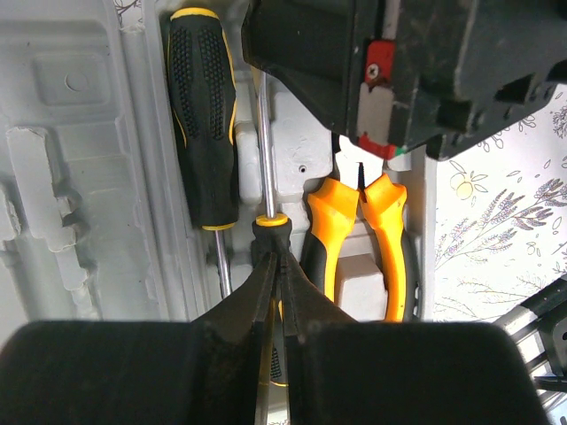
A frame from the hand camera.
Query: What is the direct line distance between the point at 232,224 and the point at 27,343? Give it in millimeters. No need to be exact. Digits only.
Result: 115
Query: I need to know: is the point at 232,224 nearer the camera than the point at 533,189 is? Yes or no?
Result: Yes.
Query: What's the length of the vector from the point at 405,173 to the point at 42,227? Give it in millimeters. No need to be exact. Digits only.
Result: 158
